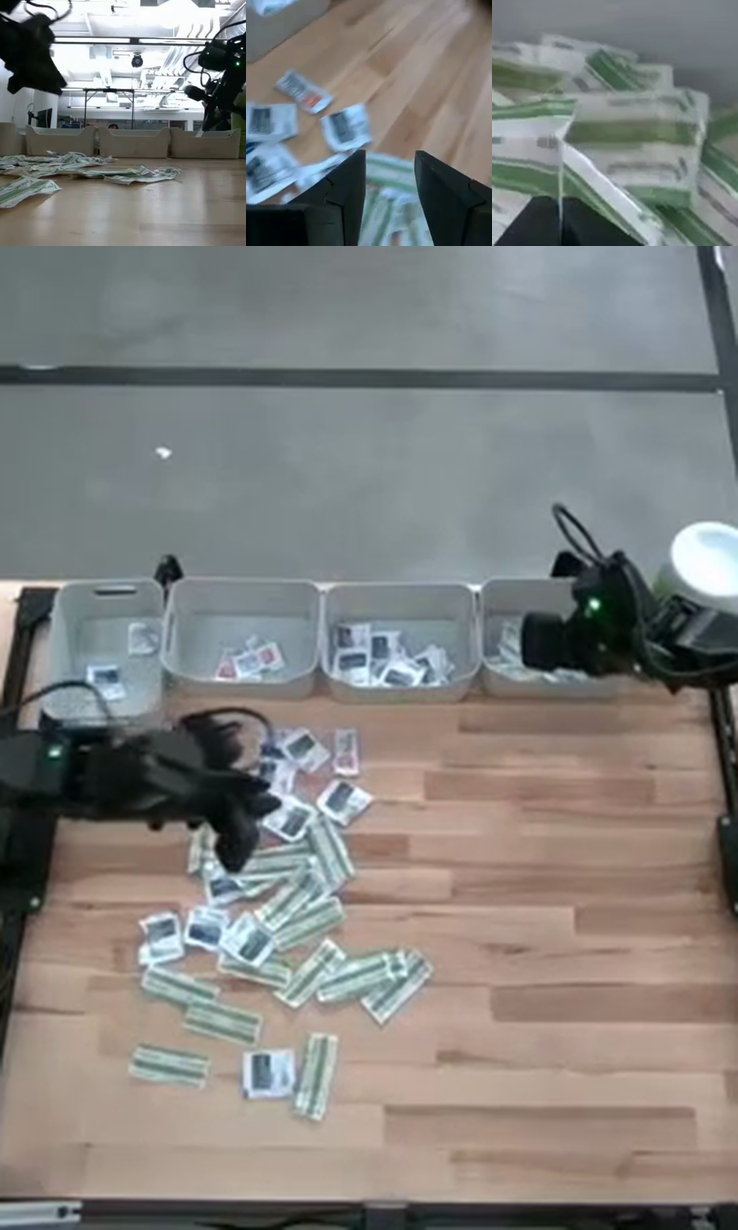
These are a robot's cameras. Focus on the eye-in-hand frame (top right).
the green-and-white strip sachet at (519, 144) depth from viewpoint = 157mm
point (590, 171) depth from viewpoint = 154mm
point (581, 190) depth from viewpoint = 152mm
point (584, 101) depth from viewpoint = 164mm
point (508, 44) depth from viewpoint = 173mm
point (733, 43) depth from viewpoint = 182mm
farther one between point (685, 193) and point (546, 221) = point (685, 193)
